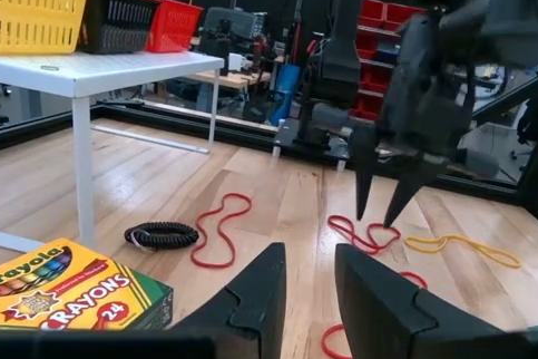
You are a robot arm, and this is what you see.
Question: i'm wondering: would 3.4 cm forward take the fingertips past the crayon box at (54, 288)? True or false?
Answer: False

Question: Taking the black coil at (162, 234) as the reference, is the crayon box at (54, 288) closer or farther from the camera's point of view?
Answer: closer

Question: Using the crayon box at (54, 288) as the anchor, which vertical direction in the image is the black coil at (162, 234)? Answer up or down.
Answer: up

